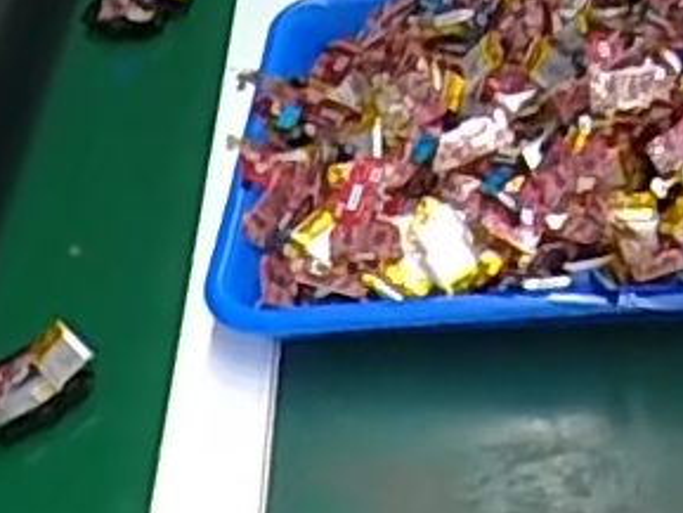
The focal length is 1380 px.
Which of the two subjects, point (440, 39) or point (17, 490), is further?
point (440, 39)

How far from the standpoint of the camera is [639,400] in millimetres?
502

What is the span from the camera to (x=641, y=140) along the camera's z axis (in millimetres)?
521

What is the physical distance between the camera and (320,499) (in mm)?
490

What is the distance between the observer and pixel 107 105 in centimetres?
73.0

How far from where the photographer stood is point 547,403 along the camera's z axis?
51.2 centimetres

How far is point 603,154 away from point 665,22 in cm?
9.6

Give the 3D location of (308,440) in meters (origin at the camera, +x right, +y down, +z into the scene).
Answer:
(-0.012, 0.068, 0.511)

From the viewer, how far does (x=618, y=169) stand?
520 mm

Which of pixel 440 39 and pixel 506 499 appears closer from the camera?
pixel 506 499

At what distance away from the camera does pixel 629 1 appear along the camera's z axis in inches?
24.08

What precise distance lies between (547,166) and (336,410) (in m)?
0.125

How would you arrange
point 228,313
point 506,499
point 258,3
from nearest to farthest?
point 506,499, point 228,313, point 258,3

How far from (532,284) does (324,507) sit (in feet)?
0.369

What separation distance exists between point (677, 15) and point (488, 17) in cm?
8.3

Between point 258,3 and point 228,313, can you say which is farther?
point 258,3

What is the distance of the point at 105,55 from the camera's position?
2.471ft

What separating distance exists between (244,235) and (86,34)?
0.794 feet

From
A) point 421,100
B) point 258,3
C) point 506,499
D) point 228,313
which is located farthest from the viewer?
point 258,3

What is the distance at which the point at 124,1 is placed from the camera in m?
0.771

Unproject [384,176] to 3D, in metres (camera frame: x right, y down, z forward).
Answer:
(0.017, -0.032, 0.556)

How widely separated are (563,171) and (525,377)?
8.0cm

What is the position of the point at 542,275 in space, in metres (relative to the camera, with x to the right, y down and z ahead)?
(0.075, 0.007, 0.512)
